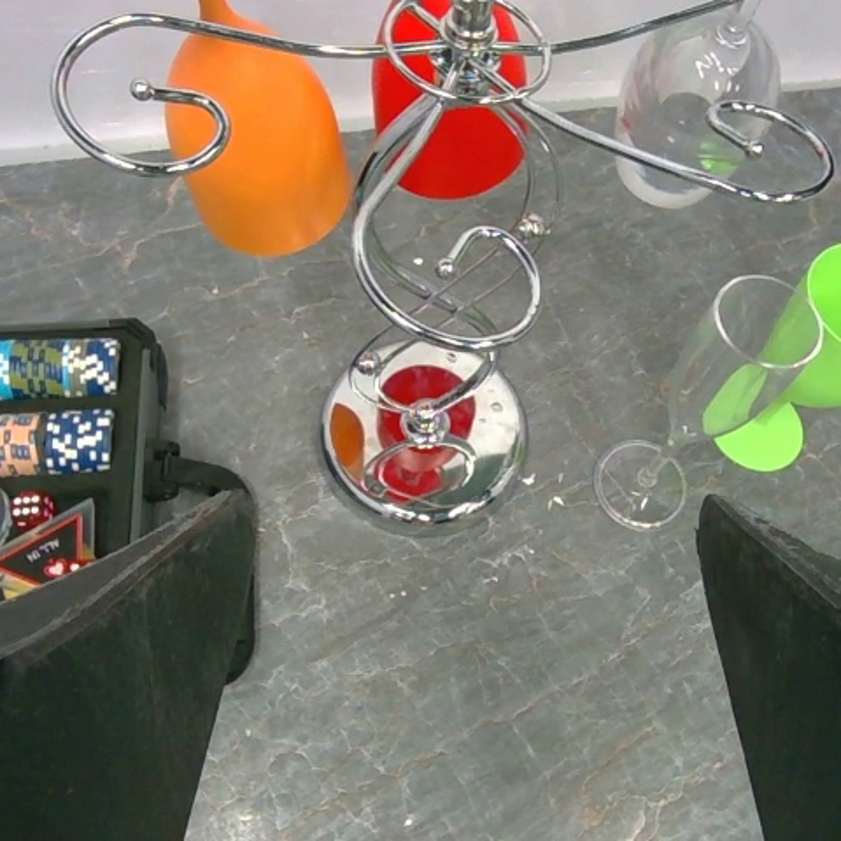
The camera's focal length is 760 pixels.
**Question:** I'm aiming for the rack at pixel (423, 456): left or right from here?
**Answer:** left

